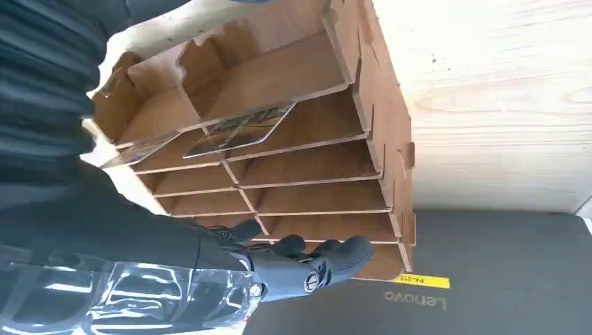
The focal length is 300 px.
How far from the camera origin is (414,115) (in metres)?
0.26

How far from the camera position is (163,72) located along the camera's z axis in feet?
0.76

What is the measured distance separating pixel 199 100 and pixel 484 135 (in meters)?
0.23

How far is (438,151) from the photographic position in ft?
0.94

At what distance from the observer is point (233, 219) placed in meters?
0.26

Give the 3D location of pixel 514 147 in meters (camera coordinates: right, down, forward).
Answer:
(0.192, -0.020, 0.264)

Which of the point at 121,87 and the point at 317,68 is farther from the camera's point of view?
the point at 121,87

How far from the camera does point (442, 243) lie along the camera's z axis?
0.34m

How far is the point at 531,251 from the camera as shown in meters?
0.31

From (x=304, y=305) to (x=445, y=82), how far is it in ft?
0.85

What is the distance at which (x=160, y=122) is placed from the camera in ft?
0.71

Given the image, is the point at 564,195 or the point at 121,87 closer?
the point at 121,87

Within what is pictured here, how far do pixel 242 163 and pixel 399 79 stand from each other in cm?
13.3

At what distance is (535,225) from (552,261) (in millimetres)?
44

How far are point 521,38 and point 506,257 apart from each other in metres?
0.23

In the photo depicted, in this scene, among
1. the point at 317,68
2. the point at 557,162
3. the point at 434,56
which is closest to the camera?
the point at 317,68

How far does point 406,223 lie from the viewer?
0.645 ft

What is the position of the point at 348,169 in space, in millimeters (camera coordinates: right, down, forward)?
(29, 0, 172)

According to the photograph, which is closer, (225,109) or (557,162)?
(225,109)

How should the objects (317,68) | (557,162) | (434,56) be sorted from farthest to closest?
1. (557,162)
2. (434,56)
3. (317,68)

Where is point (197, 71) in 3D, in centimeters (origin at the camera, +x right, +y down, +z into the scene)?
(-6.1, -6.1, 18.6)

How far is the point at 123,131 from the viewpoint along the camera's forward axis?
0.24m

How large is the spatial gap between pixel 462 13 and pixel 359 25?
0.243 feet
